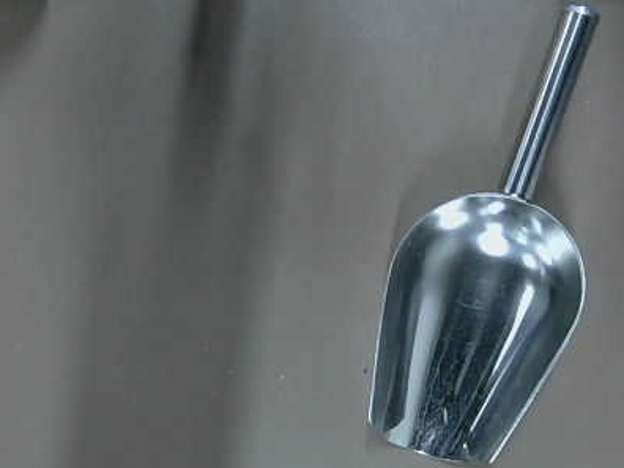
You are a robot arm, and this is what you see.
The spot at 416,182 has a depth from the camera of 15.6 inches.
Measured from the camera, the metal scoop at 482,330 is 14.3 inches away.
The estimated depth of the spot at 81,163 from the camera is 16.0 inches.
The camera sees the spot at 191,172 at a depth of 15.9 inches.
